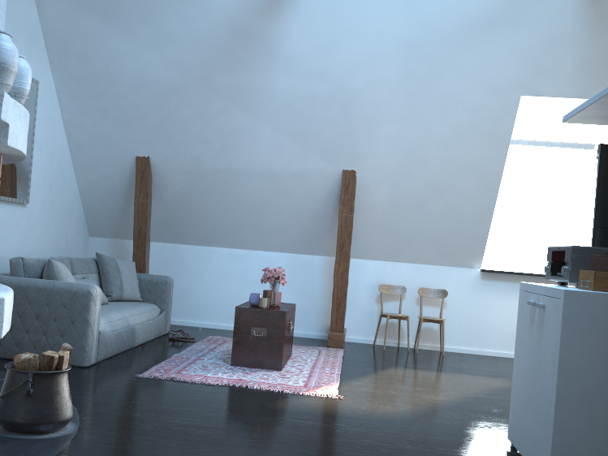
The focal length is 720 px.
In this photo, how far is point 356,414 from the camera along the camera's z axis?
4519mm

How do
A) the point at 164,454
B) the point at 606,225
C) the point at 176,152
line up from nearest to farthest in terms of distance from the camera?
the point at 164,454
the point at 606,225
the point at 176,152

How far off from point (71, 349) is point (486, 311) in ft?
18.3

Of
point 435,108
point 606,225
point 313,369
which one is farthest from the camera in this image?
point 435,108

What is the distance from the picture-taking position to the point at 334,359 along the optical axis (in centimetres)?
670

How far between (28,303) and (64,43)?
2932 mm

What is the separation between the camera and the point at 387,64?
22.1 feet

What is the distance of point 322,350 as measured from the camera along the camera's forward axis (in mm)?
7242

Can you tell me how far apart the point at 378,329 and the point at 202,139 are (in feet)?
9.38

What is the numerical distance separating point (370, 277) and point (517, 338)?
4.19 m

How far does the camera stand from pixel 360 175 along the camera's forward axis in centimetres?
755

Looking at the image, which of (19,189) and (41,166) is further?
(41,166)

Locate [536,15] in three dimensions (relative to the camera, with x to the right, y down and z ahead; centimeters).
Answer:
(198, -181, 634)

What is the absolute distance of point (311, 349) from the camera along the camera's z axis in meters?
7.29

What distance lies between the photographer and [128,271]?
7.17 m

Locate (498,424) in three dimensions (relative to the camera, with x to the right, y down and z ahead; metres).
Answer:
(1.22, 1.25, 4.60)

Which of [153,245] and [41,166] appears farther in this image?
[153,245]

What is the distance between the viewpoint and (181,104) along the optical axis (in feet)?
23.7

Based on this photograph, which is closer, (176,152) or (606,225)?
(606,225)

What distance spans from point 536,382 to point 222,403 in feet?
6.21

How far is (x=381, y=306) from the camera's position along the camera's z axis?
317 inches

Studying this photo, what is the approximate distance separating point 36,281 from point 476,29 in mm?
4278

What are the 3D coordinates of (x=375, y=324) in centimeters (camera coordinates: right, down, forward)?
(81, 110, 822)
